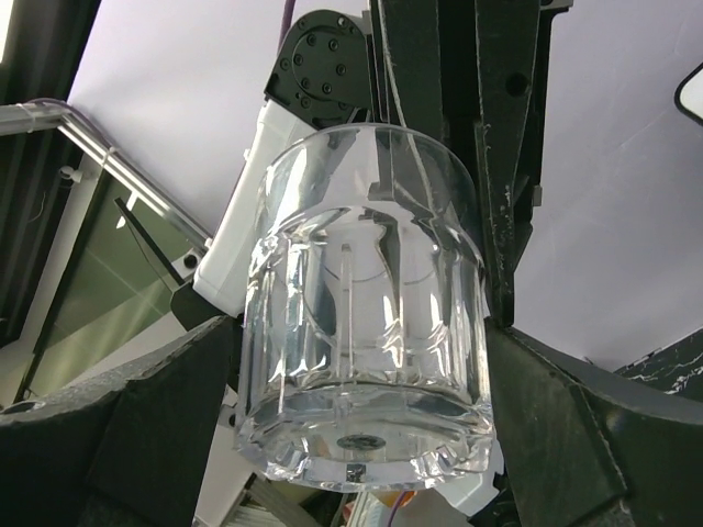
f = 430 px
Input: Pixel column 566, row 98 to pixel column 639, row 477, how far (m)?
Output: 0.549 meters
Input: Give me the range from the camera to pixel column 581, row 135. Report lengths in m.
Output: 0.523 meters
Input: What's farther from the viewpoint: pixel column 639, row 477 or pixel column 383, row 276?
Output: pixel column 383, row 276
Input: How much is the distance from pixel column 660, row 359 to pixel column 394, row 27 (m)?
Output: 0.558 meters
